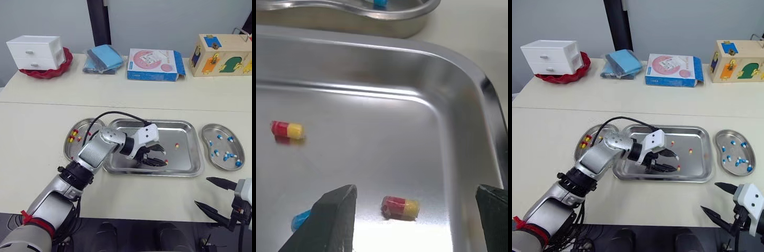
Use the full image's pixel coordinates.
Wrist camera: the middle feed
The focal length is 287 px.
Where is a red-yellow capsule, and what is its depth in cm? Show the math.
Location: (400, 208)
Edge pixels: (381, 207), (418, 210)
Apparent size = √((418 - 381)² + (210 - 207)²) = 37 px
Real size ≈ 1.8 cm
Distance = focal length × real size / apparent size = 287 × 1.8 / 37 = 14.0 cm
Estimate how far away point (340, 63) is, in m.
0.179
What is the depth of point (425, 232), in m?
0.137
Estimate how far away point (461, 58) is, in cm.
17.7
